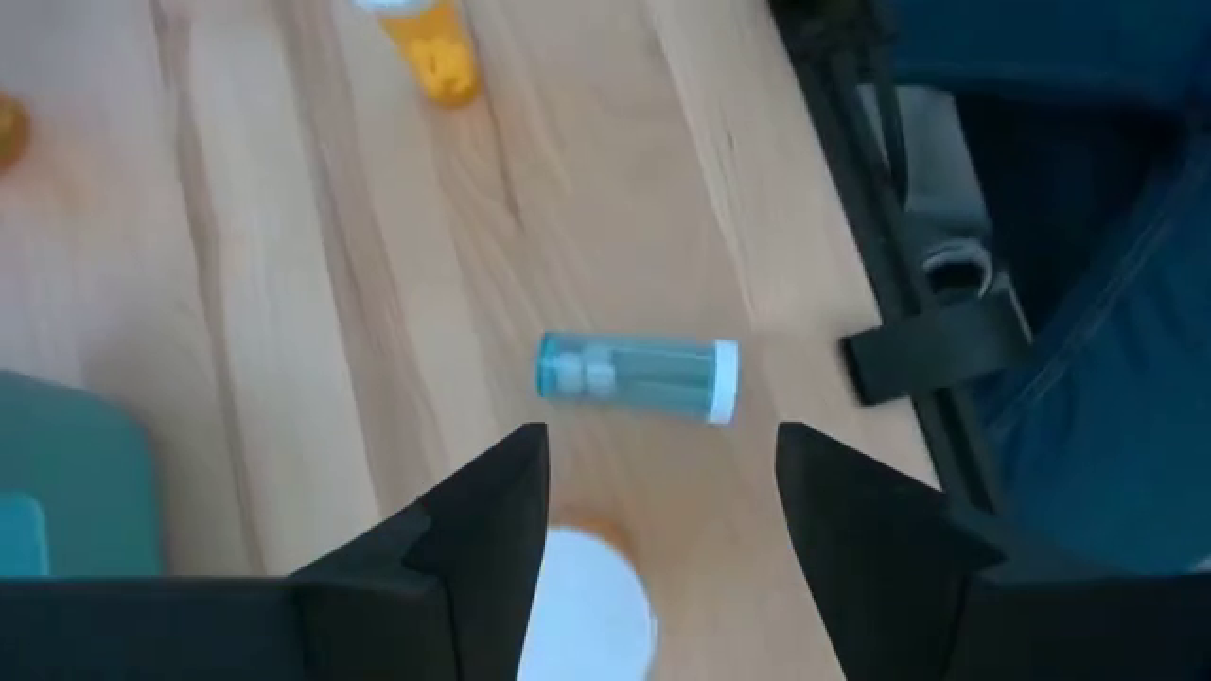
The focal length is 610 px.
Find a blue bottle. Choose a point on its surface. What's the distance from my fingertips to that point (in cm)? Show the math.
Where the fingertips would meet: pixel (666, 453), depth ≈ 11.0 cm
Blue bottle: pixel (663, 375), depth ≈ 18.8 cm
Forward = object depth − fingertip depth = 18.8 − 11.0 = 7.8 cm
Right of the fingertips ≈ 0.6 cm
Down from the fingertips ≈ -1.0 cm
Straight-line distance = √(forward² + right² + down²) = √(7.8² + 0.6² + (-1.0)²) = 7.9 cm
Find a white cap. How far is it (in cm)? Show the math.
Location: (725, 388)
Opposite edges: (721, 425), (728, 342)
Apparent span = √((728 − 721)² + (425 − 342)²) = 83 px
Physical span ≈ 2.6 cm
Depth = focal length × physical span / apparent span = 610 × 2.6 / 83 = 19.1 cm
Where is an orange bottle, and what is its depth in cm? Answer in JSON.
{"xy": [447, 72], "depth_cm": 21.2}
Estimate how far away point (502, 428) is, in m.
0.210
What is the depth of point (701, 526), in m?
0.203
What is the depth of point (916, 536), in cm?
6.6
